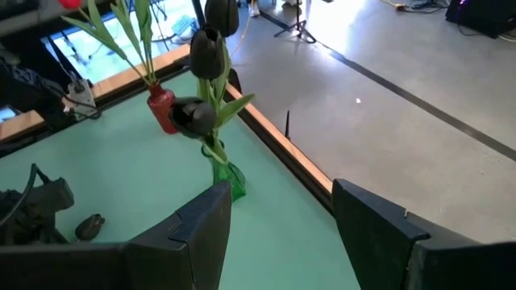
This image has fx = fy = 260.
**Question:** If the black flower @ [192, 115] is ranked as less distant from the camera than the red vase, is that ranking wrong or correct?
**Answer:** correct

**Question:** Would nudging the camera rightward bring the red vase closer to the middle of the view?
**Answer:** no

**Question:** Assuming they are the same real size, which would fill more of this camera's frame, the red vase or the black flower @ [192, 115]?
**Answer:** the black flower

